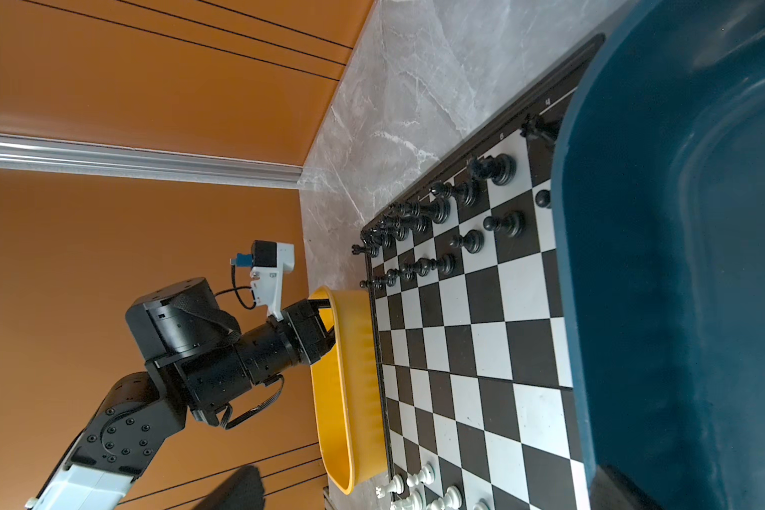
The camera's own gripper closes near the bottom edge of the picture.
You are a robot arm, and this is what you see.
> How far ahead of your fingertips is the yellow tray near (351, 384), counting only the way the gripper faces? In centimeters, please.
Roughly 24.7 cm.
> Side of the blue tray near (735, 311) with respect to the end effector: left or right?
The blue tray near (735, 311)? right.
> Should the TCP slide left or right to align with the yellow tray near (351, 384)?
It's left for the yellow tray near (351, 384).
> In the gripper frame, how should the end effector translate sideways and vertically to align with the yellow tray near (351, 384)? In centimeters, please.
Move 8.3 cm to the left and 18.4 cm down.
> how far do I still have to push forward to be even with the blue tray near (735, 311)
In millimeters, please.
About 52 mm.
